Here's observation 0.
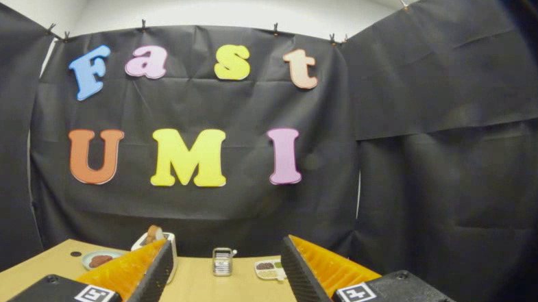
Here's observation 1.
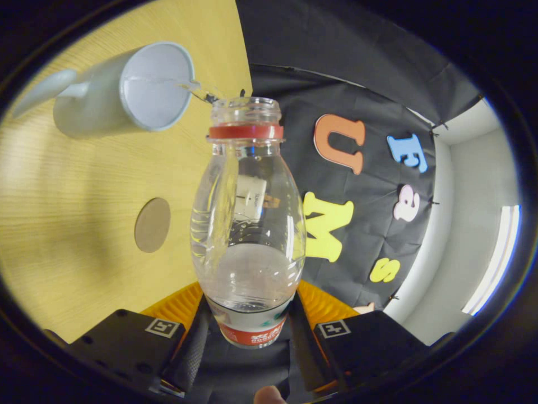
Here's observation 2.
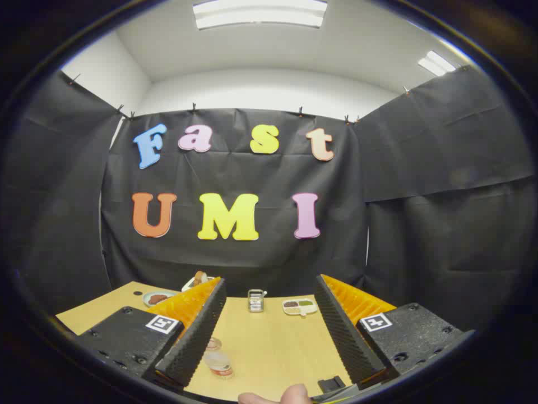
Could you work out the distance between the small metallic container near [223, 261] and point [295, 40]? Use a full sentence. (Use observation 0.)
The vector from the small metallic container near [223, 261] to point [295, 40] has a length of 143.9 centimeters.
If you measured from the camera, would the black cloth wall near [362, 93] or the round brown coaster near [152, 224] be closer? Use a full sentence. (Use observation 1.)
Between the black cloth wall near [362, 93] and the round brown coaster near [152, 224], the one that comes first in depth is the round brown coaster.
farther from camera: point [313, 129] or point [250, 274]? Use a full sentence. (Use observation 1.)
When point [313, 129] and point [250, 274] are compared by camera distance, the farther is point [313, 129].
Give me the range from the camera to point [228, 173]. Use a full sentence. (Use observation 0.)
From where the picture was taken, point [228, 173] is about 101.3 centimeters away.
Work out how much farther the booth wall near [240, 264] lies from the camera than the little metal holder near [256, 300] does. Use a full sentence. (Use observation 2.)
How much farther the booth wall near [240, 264] is than the little metal holder near [256, 300] from the camera: 22.3 centimeters.
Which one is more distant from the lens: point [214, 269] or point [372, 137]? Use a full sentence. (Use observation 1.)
Looking at point [214, 269] and point [372, 137], the one further back is point [372, 137].
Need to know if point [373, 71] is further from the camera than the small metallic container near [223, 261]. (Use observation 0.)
Yes.
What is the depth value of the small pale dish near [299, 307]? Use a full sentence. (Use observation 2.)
The range from the camera to the small pale dish near [299, 307] is 71.4 centimeters.
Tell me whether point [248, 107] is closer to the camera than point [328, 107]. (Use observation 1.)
Yes.
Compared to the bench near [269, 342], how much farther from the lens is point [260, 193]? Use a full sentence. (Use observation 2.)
The depth offset of point [260, 193] relative to the bench near [269, 342] is 65.7 centimeters.
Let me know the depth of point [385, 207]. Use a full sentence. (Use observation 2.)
In camera coordinates, point [385, 207] has a depth of 94.3 centimeters.
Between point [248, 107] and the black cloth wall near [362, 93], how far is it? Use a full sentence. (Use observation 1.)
A straight line from the black cloth wall near [362, 93] to point [248, 107] would be 123.5 centimeters long.
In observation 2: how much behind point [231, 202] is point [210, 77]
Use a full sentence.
Along the depth axis, point [210, 77] lies beyond point [231, 202] by 41.1 centimeters.
